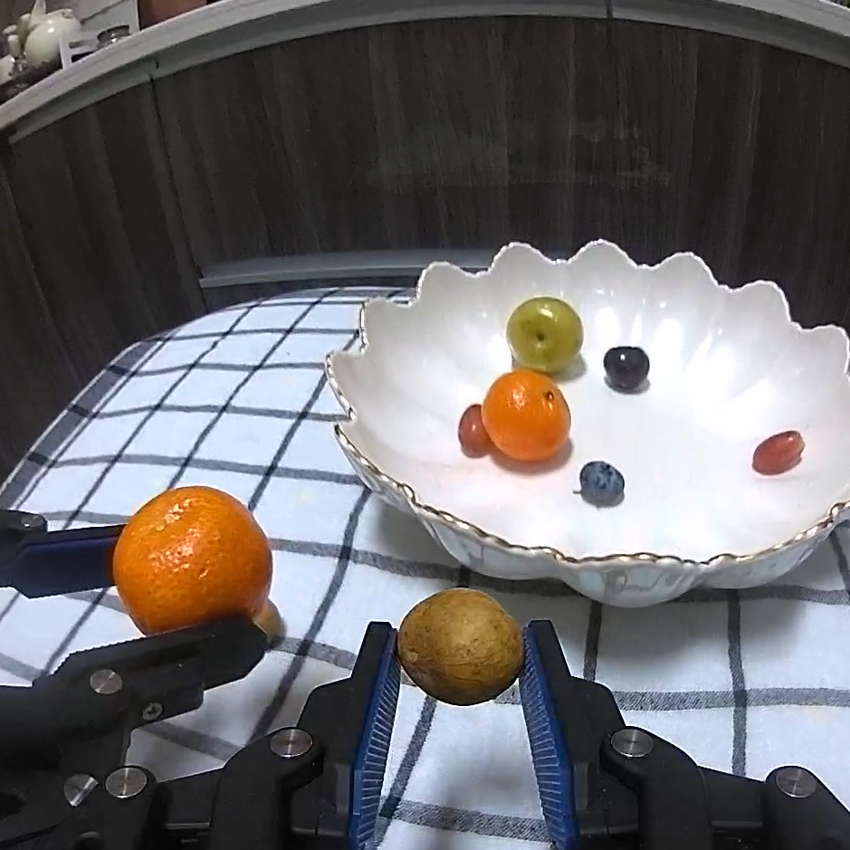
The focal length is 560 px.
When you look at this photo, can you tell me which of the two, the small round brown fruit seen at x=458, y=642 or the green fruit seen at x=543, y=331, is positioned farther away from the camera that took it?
the green fruit
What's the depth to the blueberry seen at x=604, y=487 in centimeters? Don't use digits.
twenty-six centimetres
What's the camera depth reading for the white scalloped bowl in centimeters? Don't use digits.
thirty-two centimetres
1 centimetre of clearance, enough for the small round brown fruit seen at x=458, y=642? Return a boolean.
false
